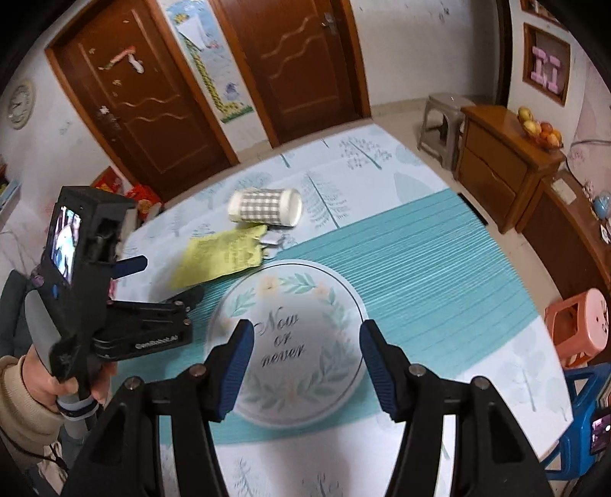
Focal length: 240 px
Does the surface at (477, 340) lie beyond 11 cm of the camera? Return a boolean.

true

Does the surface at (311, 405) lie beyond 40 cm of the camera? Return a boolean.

false

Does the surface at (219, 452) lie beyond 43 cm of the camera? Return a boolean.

false

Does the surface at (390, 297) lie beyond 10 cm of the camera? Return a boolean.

true

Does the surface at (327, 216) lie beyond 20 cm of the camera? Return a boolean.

true

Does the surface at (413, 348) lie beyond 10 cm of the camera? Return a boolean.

true

